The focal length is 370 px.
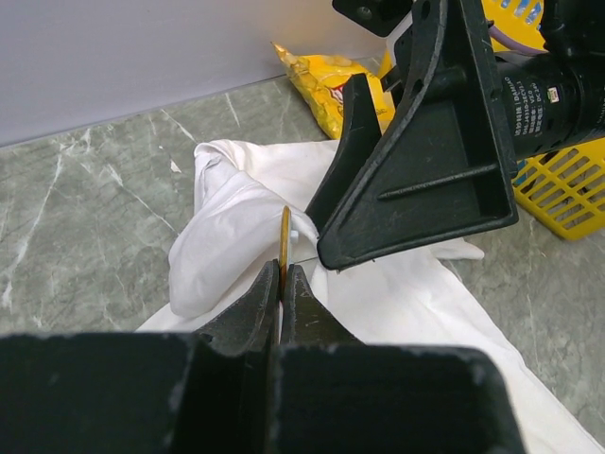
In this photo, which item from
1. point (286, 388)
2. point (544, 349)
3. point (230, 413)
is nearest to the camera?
point (286, 388)

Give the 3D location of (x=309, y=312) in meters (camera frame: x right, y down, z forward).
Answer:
(0.002, 0.021, 0.095)

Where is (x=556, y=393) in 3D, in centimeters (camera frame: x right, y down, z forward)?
(25.7, 16.6, 36.9)

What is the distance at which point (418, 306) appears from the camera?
1.237 feet

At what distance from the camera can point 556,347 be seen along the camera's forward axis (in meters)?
0.40

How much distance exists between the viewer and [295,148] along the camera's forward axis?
45.2cm

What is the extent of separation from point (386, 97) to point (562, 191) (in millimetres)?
265

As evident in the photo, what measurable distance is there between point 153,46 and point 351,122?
28.9cm

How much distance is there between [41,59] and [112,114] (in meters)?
0.09

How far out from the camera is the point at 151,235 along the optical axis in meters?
0.35

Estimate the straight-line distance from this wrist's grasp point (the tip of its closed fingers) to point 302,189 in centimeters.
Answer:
27.5

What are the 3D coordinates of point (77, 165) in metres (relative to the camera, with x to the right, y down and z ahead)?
(-0.225, -0.065, 0.368)

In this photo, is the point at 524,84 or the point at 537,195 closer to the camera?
the point at 524,84

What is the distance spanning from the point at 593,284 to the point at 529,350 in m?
0.17

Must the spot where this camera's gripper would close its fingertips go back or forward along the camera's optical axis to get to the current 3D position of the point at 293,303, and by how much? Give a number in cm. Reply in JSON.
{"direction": "back", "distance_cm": 4.9}

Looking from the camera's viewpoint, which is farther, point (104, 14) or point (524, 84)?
point (104, 14)

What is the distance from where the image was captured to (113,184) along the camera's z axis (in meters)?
0.37

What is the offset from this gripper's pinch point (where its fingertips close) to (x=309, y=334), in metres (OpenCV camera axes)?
(0.008, 0.005, -0.069)

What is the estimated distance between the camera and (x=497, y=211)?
151 millimetres

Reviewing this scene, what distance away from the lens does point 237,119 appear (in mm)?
472

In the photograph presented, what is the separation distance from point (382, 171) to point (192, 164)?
0.30 m

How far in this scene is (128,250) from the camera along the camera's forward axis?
33.3cm

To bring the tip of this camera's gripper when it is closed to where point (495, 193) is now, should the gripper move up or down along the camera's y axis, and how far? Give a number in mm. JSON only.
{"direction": "up", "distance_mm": 32}

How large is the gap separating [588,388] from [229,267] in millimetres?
411

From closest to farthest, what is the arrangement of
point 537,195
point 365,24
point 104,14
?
point 365,24 → point 104,14 → point 537,195

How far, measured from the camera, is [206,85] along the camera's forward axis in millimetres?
484

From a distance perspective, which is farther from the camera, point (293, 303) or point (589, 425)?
point (589, 425)
